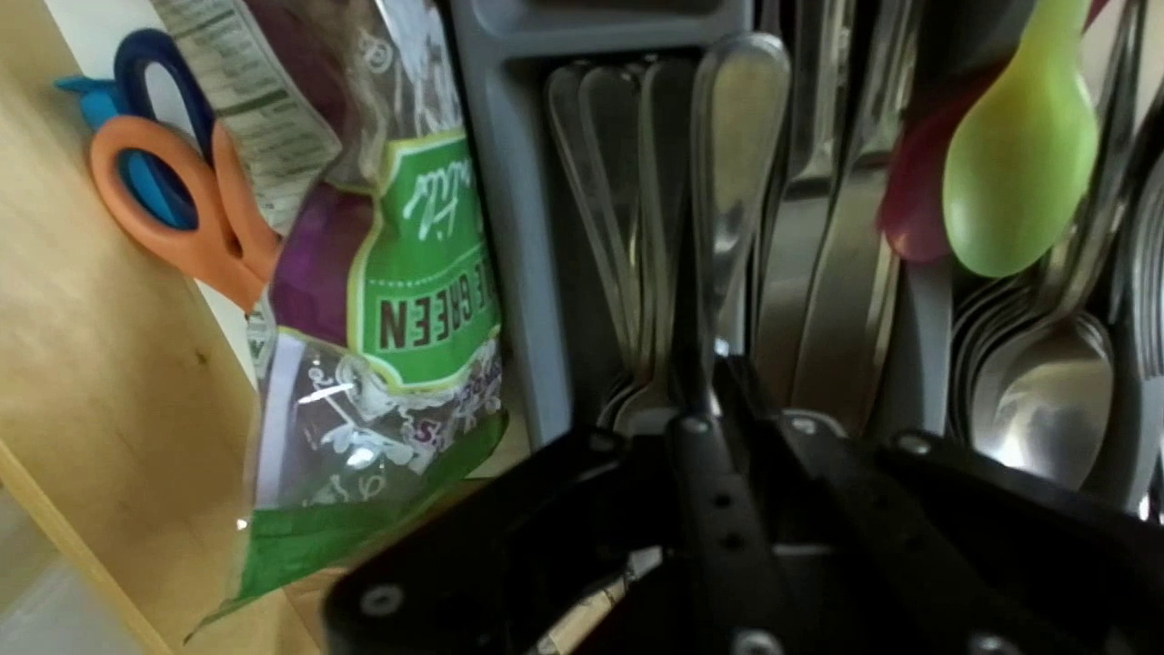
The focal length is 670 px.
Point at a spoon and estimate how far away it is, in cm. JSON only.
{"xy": [1020, 157], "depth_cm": 17.5}
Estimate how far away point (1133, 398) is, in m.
0.20
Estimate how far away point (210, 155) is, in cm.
22.9
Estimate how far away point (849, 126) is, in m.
0.19
